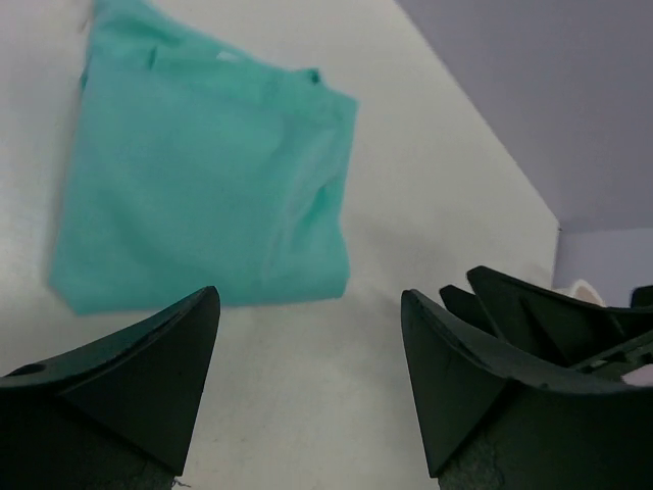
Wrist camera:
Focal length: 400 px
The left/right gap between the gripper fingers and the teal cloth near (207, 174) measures 8 cm to the left.
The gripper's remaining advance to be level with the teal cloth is 14 cm.
